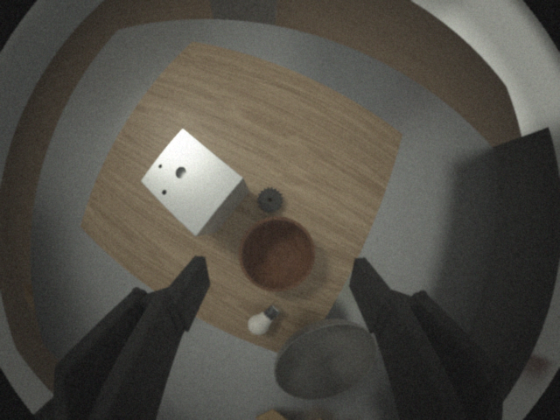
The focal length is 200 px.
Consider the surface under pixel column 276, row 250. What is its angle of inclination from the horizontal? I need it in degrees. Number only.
0
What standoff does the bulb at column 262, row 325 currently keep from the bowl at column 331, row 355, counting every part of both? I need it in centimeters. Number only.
2.7
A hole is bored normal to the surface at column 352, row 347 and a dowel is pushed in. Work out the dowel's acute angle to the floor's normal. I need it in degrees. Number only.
50
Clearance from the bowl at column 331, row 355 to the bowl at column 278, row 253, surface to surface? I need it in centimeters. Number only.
5.5
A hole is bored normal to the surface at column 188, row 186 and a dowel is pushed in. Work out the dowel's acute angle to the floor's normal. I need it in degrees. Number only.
0
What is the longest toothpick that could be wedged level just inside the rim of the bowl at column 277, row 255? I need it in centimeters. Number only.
7.6
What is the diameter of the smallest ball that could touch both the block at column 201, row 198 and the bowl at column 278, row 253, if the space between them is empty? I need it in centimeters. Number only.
3.1
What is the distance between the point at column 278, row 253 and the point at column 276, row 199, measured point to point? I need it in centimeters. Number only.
6.7
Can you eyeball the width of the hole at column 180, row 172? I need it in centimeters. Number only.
1.2
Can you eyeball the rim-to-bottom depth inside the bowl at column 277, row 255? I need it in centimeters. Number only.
3.8
